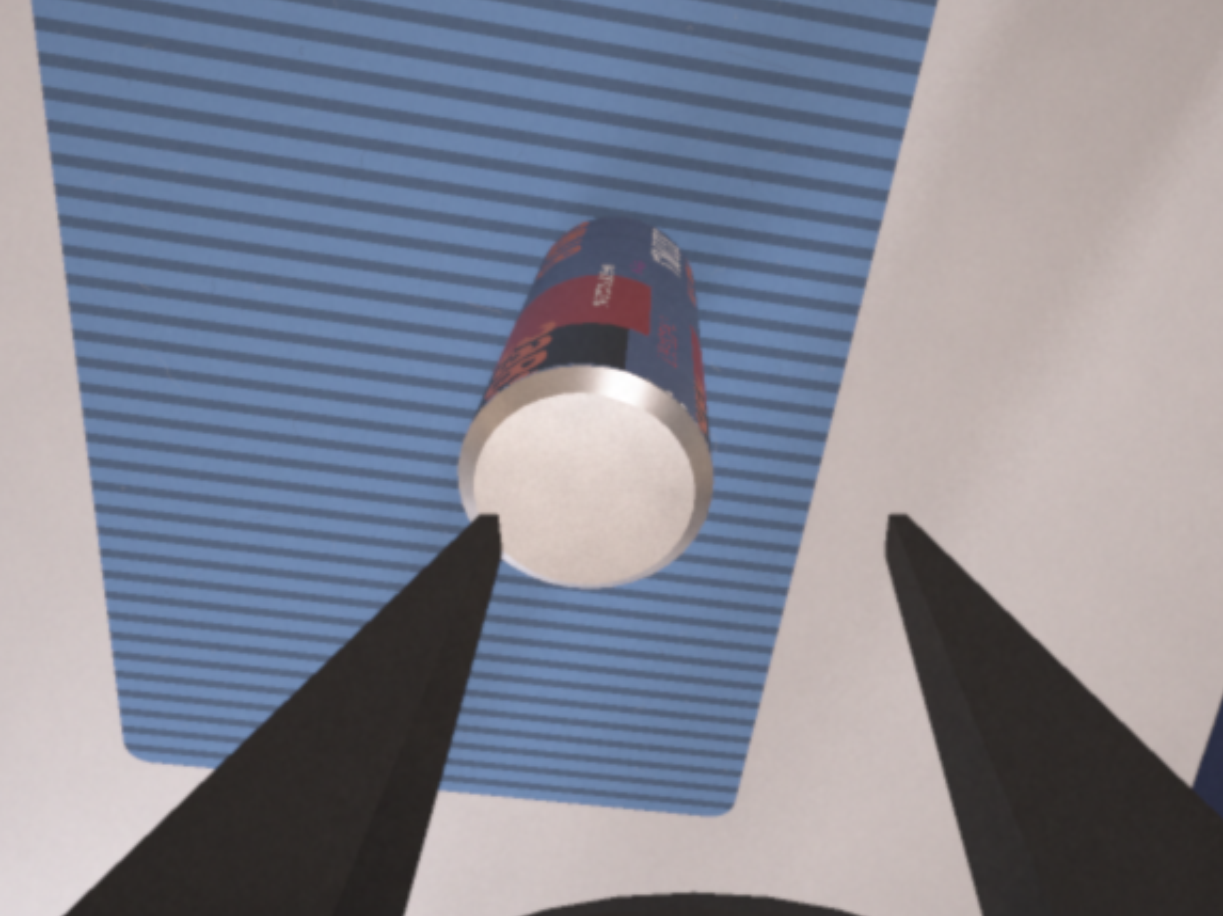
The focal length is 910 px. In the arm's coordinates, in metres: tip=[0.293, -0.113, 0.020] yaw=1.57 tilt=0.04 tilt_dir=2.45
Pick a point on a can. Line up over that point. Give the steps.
Can: pixel (596, 413)
Spot straight below the gripper: (688, 438)
Gap right in the image ≈ -0.018 m
Gap up in the image ≈ 0.007 m
Image right, in the arm's axes = (cos(yaw), sin(yaw)) = (cos(1.57), sin(1.57)) = (0.001, 1.000)
Image up, in the arm's axes = (-sin(yaw), cos(yaw)) = (-1.000, 0.001)
Move = gap right · image right + gap up · image up = -0.018 · (0.001, 1.000) + 0.007 · (-1.000, 0.001) = (-0.007, -0.018) m
Goal = tip + move = (0.293, -0.113) + (-0.007, -0.018) = (0.286, -0.131) m
Distance to move = √((-0.007)² + (-0.018)²) = 0.019 m
Lined up before moving (within 0.02 m)? 0.019 < 0.02, so yes
